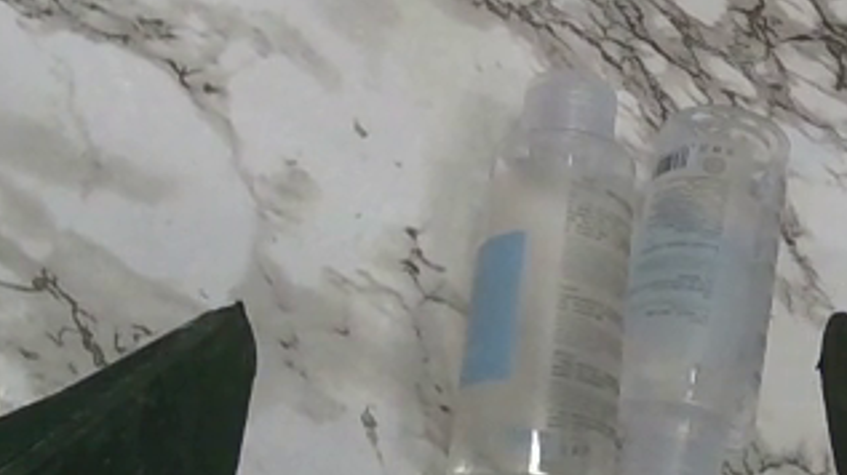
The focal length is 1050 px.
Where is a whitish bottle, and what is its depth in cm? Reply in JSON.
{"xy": [541, 364], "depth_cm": 25.1}
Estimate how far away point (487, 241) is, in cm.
27.3
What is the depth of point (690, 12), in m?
0.369
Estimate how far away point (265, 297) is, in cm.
26.7
